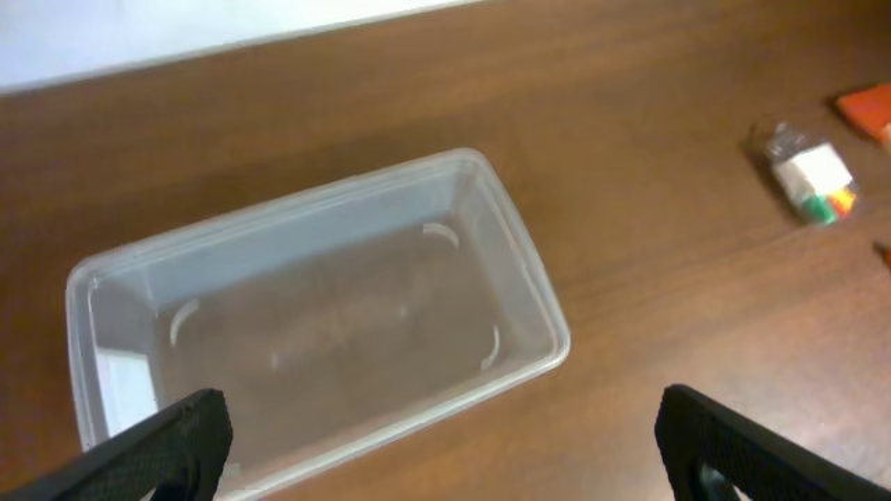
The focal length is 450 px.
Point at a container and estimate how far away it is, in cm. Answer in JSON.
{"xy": [536, 279], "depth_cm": 34.8}
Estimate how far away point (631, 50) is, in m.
0.574
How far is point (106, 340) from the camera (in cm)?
31.7
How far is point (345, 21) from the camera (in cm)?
53.1
